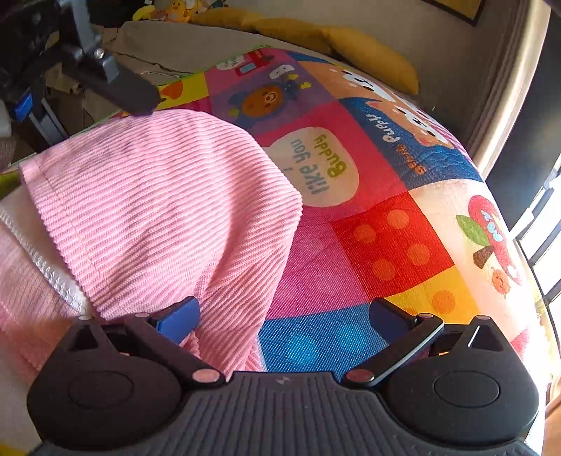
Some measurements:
For the spot at pixel x=196, y=32 versus the spot at pixel x=462, y=78, closer to the camera is the spot at pixel x=462, y=78.
In the depth comparison of the spot at pixel x=426, y=86 and the spot at pixel x=322, y=178, the closer one is the spot at pixel x=322, y=178.
The distance between the lens and the spot at pixel x=210, y=282 is 0.125 m.
The distance from the camera to the spot at pixel x=382, y=126 is 0.318 m.
From where the picture was taken, the spot at pixel x=254, y=317 is about 0.126 m away.
The distance from the spot at pixel x=462, y=78 to the spot at pixel x=254, y=317 is 1.233 m.
